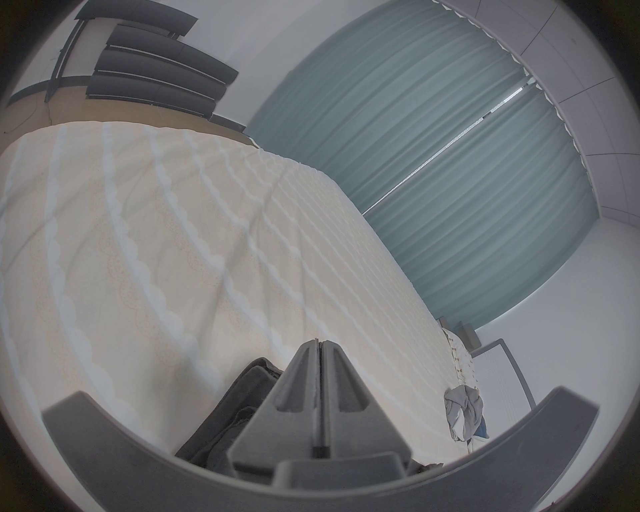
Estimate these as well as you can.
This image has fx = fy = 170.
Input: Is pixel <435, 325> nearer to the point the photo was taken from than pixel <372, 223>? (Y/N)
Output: Y
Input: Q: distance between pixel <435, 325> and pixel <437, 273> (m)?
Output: ~0.56 meters
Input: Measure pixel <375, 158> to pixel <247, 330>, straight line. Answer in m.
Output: ~1.56 meters
